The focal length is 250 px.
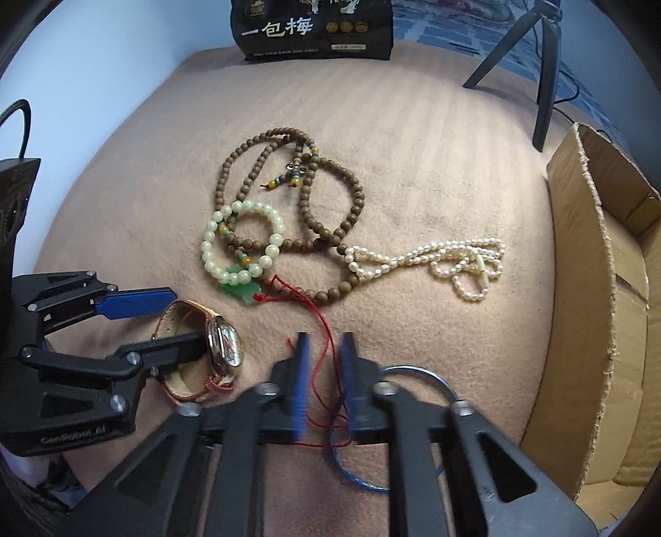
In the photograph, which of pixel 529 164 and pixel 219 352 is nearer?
pixel 219 352

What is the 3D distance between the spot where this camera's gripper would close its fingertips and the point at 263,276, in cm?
5.2

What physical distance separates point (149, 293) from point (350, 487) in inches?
6.44

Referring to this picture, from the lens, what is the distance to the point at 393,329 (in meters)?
0.123

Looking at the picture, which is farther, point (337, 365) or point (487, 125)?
point (487, 125)

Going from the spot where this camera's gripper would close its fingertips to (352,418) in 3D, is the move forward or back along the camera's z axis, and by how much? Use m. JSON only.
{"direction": "back", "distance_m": 0.060}

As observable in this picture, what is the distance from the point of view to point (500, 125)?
6.92 inches

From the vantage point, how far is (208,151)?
20.3 cm

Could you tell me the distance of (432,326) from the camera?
12.1 cm

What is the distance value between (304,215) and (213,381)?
10.8 cm

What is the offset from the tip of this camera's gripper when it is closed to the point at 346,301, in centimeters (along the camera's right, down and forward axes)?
(1.0, -2.2, 0.3)

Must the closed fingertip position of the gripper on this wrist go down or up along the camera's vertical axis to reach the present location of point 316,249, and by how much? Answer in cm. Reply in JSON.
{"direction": "up", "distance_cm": 5.1}

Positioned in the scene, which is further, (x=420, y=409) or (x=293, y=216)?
(x=293, y=216)

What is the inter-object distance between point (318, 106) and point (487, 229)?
0.612 ft

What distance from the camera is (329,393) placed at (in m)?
0.116

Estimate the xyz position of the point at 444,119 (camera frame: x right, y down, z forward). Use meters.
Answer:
(0.108, -0.140, 0.182)

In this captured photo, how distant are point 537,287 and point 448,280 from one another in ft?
0.214

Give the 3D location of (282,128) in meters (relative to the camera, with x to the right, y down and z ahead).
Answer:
(-0.035, -0.121, 0.184)

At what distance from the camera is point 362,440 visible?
0.066m

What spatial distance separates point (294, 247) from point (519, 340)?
14.3cm

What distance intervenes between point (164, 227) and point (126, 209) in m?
0.084

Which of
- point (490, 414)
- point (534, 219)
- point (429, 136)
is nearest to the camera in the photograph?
point (490, 414)

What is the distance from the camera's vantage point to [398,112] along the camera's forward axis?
0.624 ft

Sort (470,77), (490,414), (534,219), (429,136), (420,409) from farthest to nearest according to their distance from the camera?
(470,77)
(429,136)
(534,219)
(490,414)
(420,409)

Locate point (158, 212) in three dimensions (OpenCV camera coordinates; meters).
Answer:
(-0.147, -0.055, 0.184)

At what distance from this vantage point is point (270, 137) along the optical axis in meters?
0.196

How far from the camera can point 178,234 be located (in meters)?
0.169
